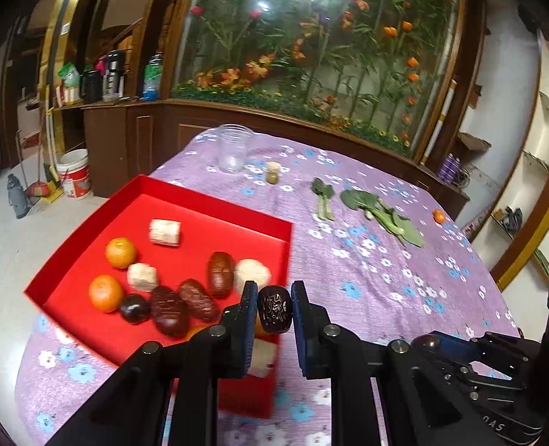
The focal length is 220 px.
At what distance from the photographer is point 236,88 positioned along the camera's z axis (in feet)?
3.811

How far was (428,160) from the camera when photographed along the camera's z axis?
1436 mm

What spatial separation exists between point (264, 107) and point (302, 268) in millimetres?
1236

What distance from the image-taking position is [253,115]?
1.209 meters

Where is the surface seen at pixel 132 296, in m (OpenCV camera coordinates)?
(-0.124, 0.063, 0.157)

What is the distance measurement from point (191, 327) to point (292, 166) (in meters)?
0.450

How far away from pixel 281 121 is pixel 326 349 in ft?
4.376

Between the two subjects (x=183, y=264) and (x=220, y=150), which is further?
(x=220, y=150)

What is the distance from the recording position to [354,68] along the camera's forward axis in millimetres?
1090

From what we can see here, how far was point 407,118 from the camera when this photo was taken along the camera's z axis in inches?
49.26

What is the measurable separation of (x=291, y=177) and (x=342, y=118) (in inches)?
42.06

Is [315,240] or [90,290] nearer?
[90,290]

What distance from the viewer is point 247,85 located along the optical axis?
3.812ft

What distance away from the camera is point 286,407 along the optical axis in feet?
0.451

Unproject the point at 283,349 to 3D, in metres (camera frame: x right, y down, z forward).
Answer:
(0.009, 0.119, 0.184)

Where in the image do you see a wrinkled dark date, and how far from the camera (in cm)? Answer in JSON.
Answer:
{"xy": [274, 310], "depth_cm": 10.9}

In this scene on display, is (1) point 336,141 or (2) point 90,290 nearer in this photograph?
(2) point 90,290

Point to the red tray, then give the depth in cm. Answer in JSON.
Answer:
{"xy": [217, 206], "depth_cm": 29.0}

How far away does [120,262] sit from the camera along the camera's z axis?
179 millimetres
